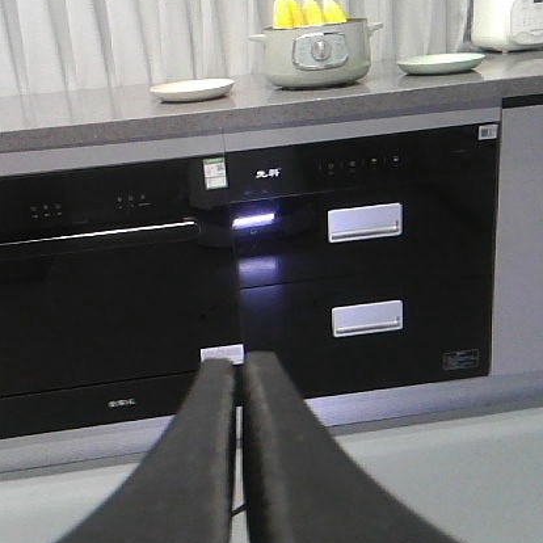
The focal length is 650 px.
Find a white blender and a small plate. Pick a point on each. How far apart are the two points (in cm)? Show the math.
White blender: at (517, 0), depth: about 169.1 cm
Small plate: at (207, 87), depth: about 141.8 cm
Gap across the image: about 83.6 cm
Depth gap = 169.1 - 141.8 = 27.3 cm
Straight-line distance = sqrt(gap across the image^2 + depth gap^2) = sqrt(83.6^2 + 27.3^2) = 87.9 cm
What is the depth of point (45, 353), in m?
1.488
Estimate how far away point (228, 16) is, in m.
1.853
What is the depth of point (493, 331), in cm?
155.4
